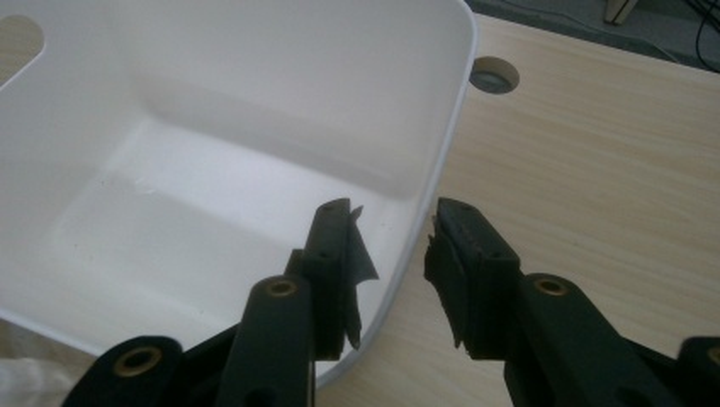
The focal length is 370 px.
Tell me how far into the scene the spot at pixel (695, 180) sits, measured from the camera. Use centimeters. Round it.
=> The camera is 29 centimeters from the spot at pixel (695, 180).
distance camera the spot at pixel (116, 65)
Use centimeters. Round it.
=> 27 centimeters, roughly.
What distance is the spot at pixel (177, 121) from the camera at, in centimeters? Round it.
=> About 30 centimeters from the camera.
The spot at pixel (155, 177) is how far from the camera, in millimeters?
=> Somewhere near 286 millimeters.
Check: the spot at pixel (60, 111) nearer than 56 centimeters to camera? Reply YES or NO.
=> YES
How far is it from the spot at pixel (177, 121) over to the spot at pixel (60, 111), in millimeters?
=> Around 76 millimeters.
